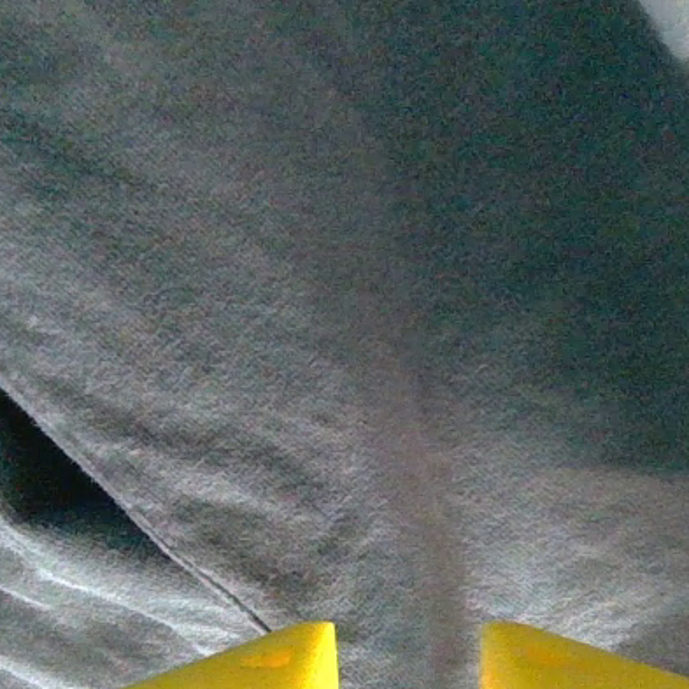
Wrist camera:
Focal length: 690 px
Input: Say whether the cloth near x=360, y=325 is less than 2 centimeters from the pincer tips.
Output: nope
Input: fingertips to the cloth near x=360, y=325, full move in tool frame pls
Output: left 0.8 centimeters, up 3.2 centimeters, forward 4.2 centimeters
